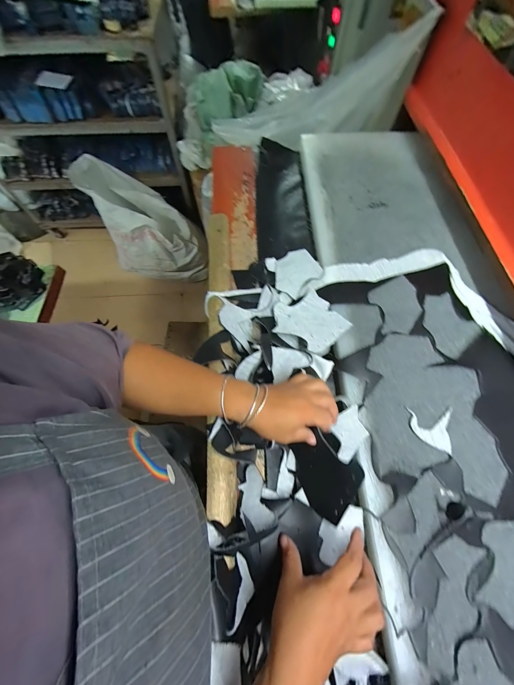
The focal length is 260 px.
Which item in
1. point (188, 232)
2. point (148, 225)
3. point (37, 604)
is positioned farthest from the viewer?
point (188, 232)

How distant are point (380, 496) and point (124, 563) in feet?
1.150

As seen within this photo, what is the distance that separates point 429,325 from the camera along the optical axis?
0.479m

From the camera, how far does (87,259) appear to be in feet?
5.441

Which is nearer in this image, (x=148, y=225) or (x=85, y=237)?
(x=148, y=225)

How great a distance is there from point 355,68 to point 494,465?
92.8 cm

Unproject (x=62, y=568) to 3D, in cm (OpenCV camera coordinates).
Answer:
(-11.2, 13.0, 14.8)

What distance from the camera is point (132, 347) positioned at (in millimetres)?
331

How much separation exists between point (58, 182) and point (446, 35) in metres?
1.707

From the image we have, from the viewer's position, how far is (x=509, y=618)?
12.59 inches

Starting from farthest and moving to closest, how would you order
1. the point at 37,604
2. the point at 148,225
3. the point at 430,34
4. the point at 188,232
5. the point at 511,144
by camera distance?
the point at 188,232
the point at 148,225
the point at 430,34
the point at 511,144
the point at 37,604

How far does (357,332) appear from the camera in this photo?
0.475 m

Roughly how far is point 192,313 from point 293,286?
1.390 meters

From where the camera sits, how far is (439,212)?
606mm

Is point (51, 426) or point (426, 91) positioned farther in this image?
point (426, 91)

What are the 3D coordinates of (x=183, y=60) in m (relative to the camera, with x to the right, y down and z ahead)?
(-0.354, -1.356, 1.237)

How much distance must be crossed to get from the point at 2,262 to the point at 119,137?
3.173ft

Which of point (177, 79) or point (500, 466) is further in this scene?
point (177, 79)

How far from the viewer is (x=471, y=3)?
0.500 m

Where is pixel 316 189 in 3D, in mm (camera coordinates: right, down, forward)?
(144, -371, 625)

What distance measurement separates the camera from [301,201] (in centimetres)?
66.9

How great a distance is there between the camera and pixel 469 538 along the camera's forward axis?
1.159 feet

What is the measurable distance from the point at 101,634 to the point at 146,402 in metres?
0.217
